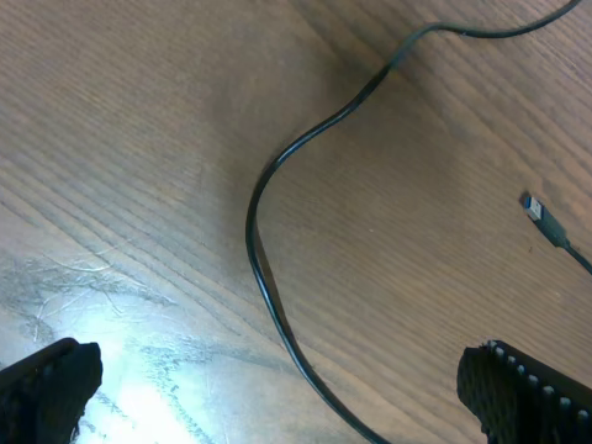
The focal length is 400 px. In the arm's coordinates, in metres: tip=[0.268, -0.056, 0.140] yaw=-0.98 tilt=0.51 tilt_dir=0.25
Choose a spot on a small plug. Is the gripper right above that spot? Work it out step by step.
Small plug: at (544, 221)
Where the gripper would land: (234, 283)
Error right in the picture ≈ 0.215 m
Error up in the picture ≈ 0.042 m
Picture right, in the arm's axes = (cos(yaw), sin(yaw)) = (cos(-0.98), sin(-0.98)) = (0.557, -0.830)
Picture up, in the arm's axes = (-sin(yaw), cos(yaw)) = (0.830, 0.557)
Move = error right × picture right + error up × picture up = 0.215 × (0.557, -0.830) + 0.042 × (0.830, 0.557) = (0.155, -0.155) m
New position = tip + move = (0.268, -0.056) + (0.155, -0.155) = (0.423, -0.211) m
Distance to move = √(0.155² + (-0.155)²) = 0.219 m
Lined up (within 0.02 m)? 0.219 ≥ 0.02, so no
